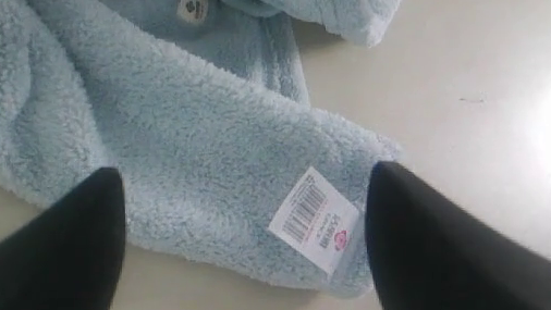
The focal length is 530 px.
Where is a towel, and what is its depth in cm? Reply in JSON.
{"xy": [117, 57], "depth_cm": 21.5}
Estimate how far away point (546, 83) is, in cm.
40.1
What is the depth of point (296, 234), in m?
0.216
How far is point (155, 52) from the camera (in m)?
0.217
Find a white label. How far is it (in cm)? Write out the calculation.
Pixel: (316, 220)
Edge pixels: (297, 250), (340, 194)
Size in the image = √((340 - 297)² + (250 - 194)²) = 71 px
True size ≈ 3.0 cm
Depth = focal length × true size / size in the image = 530 × 3.0 / 71 = 22.4 cm
